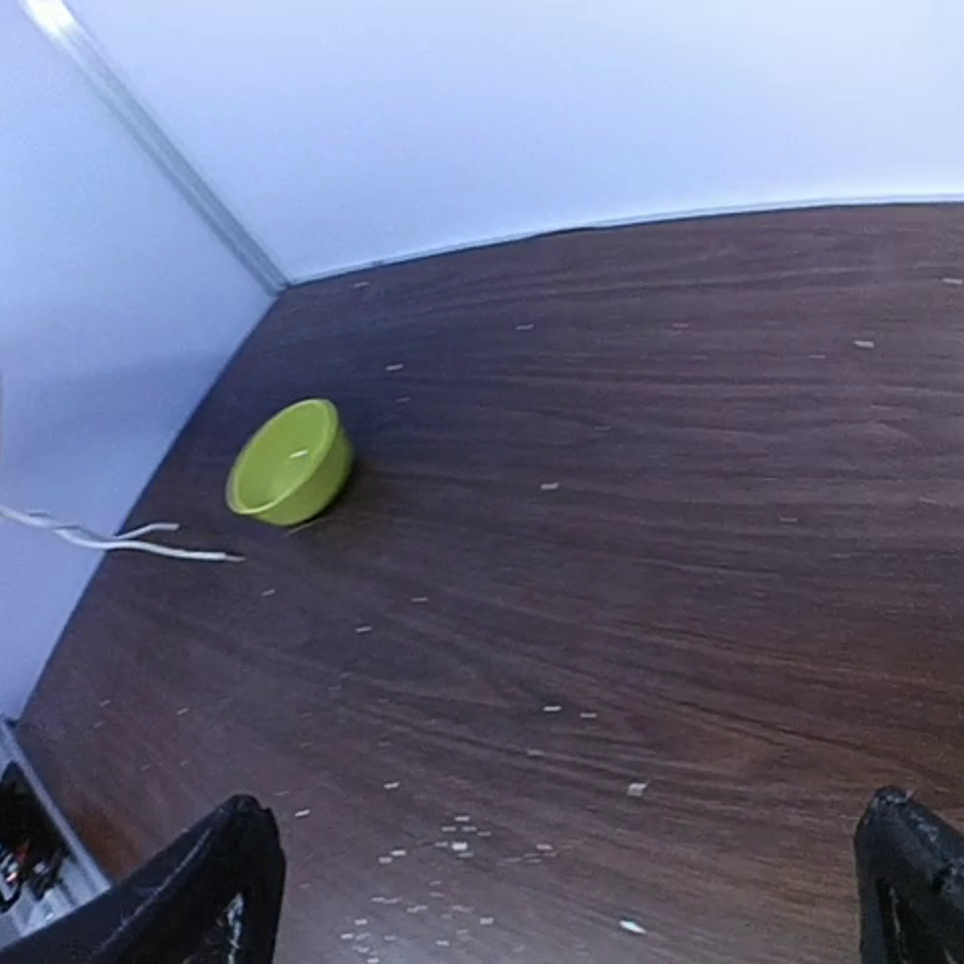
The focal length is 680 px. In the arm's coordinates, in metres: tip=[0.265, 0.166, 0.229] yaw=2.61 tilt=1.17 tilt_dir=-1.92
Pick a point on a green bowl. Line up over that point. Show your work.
Green bowl: pixel (300, 487)
Going straight down, the gripper lands at: (777, 910)
Gap right in the image: about -0.285 m
Gap up in the image: about 0.301 m
Image right, in the arm's axes = (cos(yaw), sin(yaw)) = (cos(2.61), sin(2.61)) = (-0.862, 0.507)
Image up, in the arm's axes = (-sin(yaw), cos(yaw)) = (-0.507, -0.862)
Move = gap right * image right + gap up * image up = -0.285 * (-0.862, 0.507) + 0.301 * (-0.507, -0.862) = (0.093, -0.404) m
New position = tip + move = (0.265, 0.166) + (0.093, -0.404) = (0.358, -0.238) m
Distance to move = sqrt(0.093^2 + (-0.404)^2) = 0.415 m
Lined up before moving (within 0.02 m)? 0.415 >= 0.02, so no
